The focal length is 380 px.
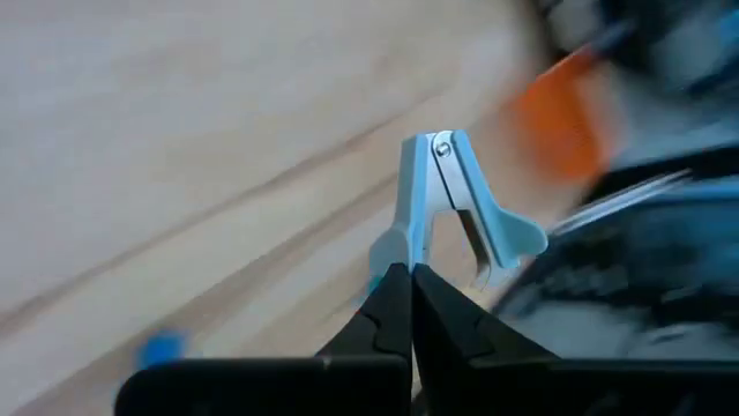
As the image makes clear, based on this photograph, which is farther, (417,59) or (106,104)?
(417,59)

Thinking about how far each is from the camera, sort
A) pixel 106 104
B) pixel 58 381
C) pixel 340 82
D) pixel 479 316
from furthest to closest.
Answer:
pixel 340 82
pixel 106 104
pixel 58 381
pixel 479 316

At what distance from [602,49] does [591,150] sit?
0.14 meters

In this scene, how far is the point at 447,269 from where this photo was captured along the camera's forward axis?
372 mm

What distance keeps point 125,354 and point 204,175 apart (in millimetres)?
118

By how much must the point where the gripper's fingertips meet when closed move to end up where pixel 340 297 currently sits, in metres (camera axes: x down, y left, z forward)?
(0.050, 0.036, 0.191)

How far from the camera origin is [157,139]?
238mm

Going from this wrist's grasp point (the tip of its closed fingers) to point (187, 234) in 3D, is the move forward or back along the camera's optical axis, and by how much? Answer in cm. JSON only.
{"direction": "forward", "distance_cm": 13.3}

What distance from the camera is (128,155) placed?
0.23 m

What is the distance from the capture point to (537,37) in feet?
1.71

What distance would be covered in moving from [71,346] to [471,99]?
1.338ft

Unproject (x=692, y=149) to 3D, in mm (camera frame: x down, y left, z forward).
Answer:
(-86, -439, 508)

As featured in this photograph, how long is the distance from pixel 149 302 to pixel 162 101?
0.13m

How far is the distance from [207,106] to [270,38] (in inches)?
3.09

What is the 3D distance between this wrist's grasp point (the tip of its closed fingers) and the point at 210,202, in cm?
18.8

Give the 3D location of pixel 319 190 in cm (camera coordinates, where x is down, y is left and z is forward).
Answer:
(-1.8, 4.3, 30.1)

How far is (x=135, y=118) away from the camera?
9.14 inches

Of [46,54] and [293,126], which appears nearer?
[46,54]

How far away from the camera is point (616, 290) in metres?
0.66

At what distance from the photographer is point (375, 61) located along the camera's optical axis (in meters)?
0.35

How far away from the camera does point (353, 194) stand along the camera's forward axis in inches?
12.57

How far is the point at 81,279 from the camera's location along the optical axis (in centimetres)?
20.9

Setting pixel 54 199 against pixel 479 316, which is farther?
pixel 54 199

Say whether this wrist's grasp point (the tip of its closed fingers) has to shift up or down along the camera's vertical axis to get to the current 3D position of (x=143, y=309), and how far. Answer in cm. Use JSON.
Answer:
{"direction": "down", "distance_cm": 4.0}

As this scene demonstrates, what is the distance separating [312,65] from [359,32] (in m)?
0.07

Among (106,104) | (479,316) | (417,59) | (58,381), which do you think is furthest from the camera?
(417,59)

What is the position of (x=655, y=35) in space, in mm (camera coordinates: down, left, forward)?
(-230, -368, 482)
